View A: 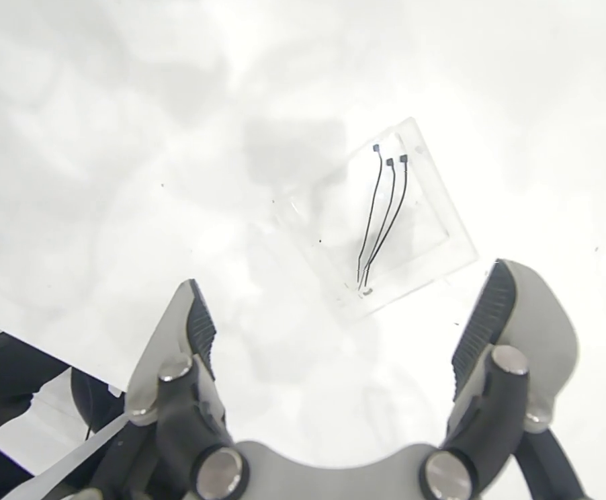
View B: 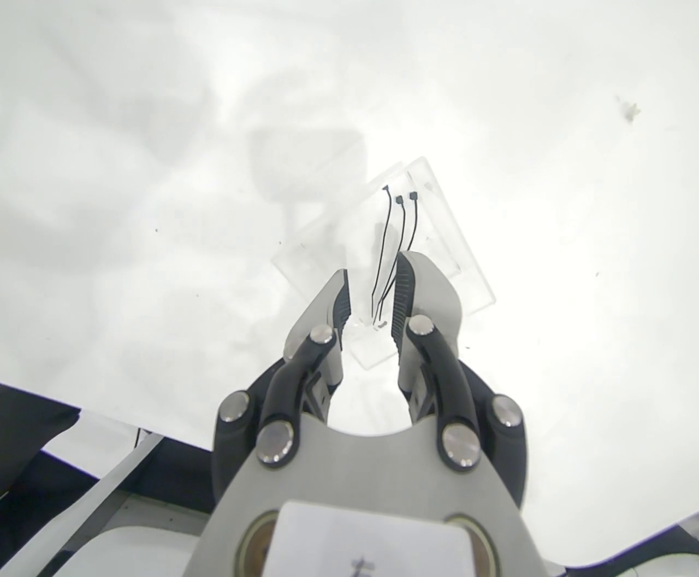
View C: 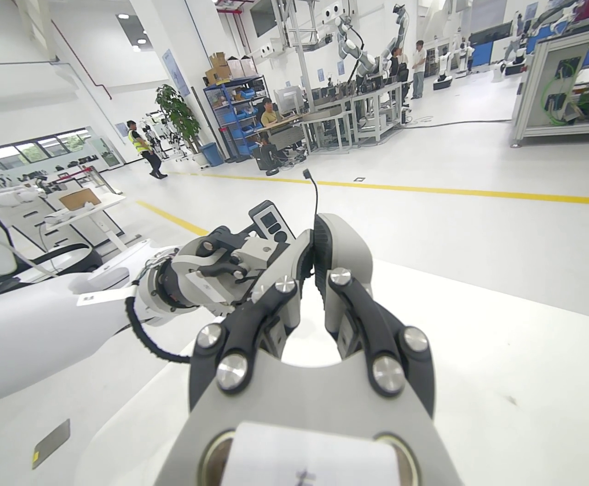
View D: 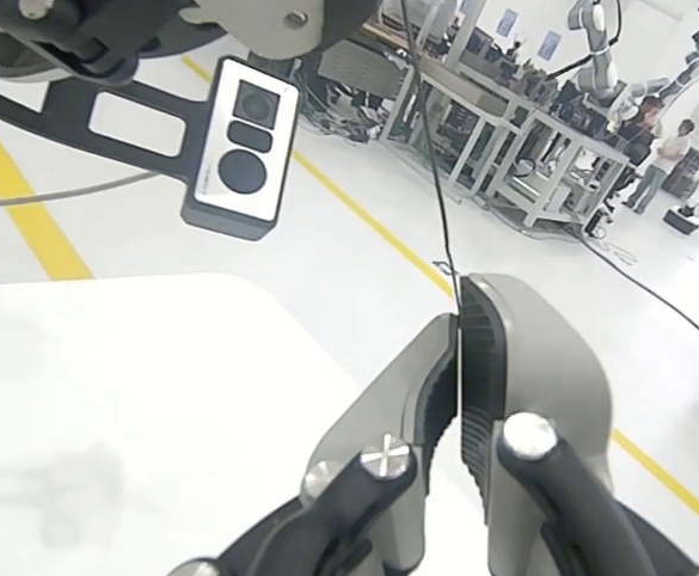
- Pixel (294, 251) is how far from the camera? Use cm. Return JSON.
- {"estimate_cm": 226.8}
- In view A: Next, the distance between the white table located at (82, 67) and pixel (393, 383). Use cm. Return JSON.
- {"estimate_cm": 31.5}
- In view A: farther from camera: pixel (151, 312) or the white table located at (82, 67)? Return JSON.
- {"estimate": "pixel (151, 312)"}
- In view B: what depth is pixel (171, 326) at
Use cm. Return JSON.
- {"estimate_cm": 18.1}
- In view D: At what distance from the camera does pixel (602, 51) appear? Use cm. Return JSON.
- {"estimate_cm": 327.6}
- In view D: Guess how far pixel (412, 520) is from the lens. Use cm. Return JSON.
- {"estimate_cm": 8.5}
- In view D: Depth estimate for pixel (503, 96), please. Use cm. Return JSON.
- {"estimate_cm": 386.9}
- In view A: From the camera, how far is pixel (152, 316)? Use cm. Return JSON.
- {"estimate_cm": 25.5}
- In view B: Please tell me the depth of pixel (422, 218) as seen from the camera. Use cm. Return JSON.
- {"estimate_cm": 16.3}
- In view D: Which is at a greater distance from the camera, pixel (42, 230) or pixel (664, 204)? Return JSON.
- {"estimate": "pixel (664, 204)"}
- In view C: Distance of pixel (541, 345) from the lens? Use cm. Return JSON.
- {"estimate_cm": 31.0}
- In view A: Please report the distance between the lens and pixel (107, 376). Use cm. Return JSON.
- {"estimate_cm": 27.9}
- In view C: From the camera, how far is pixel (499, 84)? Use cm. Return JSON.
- {"estimate_cm": 443.3}
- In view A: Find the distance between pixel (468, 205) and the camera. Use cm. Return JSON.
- {"estimate_cm": 19.8}
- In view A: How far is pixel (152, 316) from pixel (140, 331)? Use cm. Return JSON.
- {"estimate_cm": 1.9}
